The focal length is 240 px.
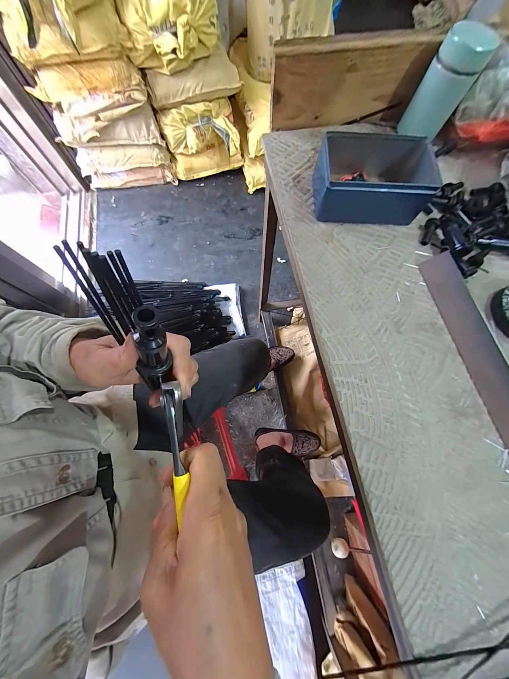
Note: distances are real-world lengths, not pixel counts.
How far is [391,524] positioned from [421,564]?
4.1cm

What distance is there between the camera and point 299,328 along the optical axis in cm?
103.2

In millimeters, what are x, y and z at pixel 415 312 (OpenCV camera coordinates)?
(209, -35, 307)

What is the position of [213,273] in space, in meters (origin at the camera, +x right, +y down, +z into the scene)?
(-0.219, -0.351, 1.266)

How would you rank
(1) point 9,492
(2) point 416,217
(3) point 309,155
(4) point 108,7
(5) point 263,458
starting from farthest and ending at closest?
(4) point 108,7
(5) point 263,458
(3) point 309,155
(2) point 416,217
(1) point 9,492

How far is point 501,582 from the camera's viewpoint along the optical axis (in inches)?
8.90

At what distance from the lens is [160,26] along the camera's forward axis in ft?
3.123

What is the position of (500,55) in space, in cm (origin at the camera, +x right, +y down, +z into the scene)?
(35.5, -41.0, 34.2)

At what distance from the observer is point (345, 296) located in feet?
1.017

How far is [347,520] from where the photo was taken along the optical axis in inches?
36.11

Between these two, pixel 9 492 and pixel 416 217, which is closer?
pixel 9 492

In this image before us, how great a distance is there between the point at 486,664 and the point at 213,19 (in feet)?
6.149

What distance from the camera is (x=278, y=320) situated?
116.6cm

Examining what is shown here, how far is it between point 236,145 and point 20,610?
1.644 metres

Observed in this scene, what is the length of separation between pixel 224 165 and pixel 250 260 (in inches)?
26.70

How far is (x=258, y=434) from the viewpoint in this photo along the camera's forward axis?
860 mm

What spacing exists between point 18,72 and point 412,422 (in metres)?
1.909

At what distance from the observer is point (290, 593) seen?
0.793 meters

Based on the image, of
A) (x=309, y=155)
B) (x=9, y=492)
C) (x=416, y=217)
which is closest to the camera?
(x=9, y=492)

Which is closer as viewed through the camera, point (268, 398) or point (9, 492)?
point (9, 492)

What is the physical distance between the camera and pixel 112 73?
1.090 metres

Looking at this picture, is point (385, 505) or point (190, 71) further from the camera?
point (190, 71)

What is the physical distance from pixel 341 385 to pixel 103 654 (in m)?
0.455
